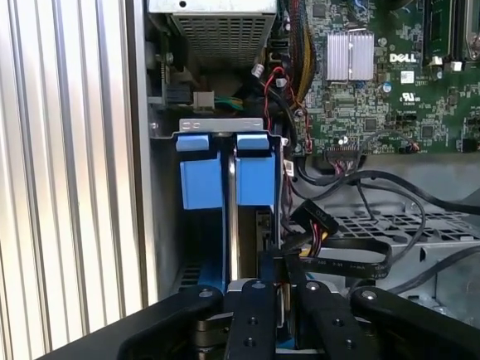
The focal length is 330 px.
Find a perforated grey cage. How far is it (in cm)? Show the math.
Pixel: (217, 7)
Edge pixels: (169, 14), (275, 14)
Size in pixels = 275 - 169 = 106 px
Physical size ≈ 5.2 cm
Depth = focal length · physical size / size in pixels = 330 · 5.2 / 106 = 16.2 cm
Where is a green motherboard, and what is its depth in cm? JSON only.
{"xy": [446, 109], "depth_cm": 32.2}
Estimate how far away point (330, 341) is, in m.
0.08
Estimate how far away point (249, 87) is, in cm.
30.3
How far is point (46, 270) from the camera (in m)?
0.33
